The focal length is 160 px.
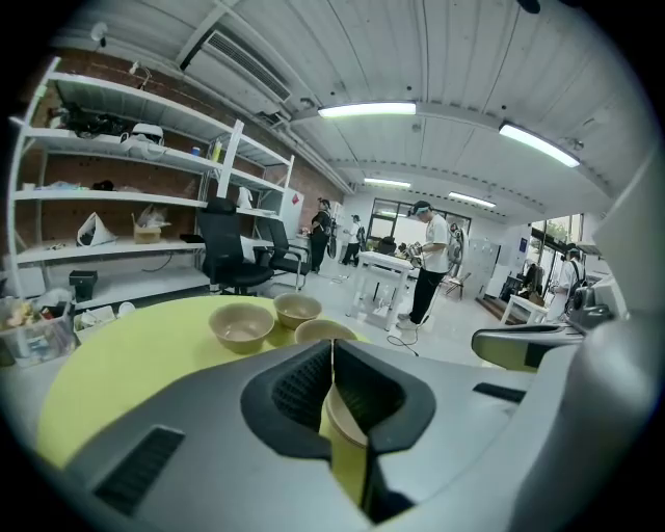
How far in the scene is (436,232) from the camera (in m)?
1.554

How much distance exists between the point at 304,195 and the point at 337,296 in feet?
8.885

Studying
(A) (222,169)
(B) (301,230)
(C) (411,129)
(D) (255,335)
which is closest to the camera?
(D) (255,335)

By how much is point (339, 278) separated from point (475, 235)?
5.044m

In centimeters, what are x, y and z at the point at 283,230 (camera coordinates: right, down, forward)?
(-69.3, -46.6, 219.5)

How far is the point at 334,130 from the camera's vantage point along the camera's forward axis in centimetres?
257.4

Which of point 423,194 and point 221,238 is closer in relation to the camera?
point 221,238

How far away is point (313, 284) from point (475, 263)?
17.005ft

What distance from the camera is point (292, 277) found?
2.877 meters

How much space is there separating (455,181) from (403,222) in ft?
7.818

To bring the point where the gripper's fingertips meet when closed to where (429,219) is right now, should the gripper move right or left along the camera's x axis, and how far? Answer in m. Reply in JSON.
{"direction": "right", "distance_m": 1.189}

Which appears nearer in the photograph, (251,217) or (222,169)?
(222,169)

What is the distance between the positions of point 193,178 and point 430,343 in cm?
369.8

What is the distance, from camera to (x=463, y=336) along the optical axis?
1887 millimetres

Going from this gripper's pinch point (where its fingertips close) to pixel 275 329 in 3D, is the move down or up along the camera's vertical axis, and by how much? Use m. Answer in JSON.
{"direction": "down", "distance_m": 0.095}

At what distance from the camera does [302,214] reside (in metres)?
3.961

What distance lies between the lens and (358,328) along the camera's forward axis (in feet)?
5.705

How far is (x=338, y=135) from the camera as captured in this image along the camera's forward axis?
2.740 m

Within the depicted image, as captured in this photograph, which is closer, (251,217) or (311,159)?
(251,217)

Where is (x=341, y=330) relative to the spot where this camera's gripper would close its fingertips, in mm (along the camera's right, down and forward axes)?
(13, 88, 199)

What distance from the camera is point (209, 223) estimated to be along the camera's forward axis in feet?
4.184

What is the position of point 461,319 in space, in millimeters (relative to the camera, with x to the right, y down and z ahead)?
(2561, 1124, 2474)

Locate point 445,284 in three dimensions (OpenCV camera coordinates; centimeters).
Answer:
(402.1, 77.2, 483.7)

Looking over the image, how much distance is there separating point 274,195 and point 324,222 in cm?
113.2

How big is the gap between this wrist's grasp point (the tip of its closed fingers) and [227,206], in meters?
1.829

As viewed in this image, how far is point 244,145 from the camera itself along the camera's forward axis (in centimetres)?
162.2

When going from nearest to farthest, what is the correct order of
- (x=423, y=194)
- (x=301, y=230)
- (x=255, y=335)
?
(x=255, y=335) → (x=301, y=230) → (x=423, y=194)
